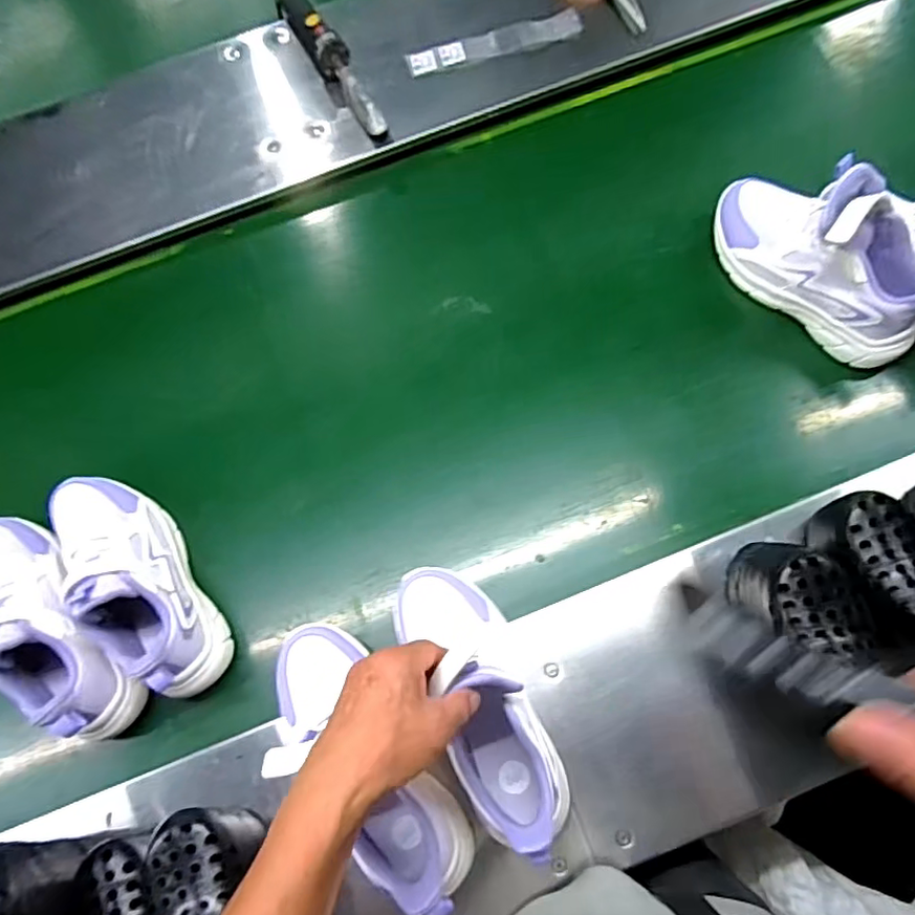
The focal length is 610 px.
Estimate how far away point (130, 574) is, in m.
0.546
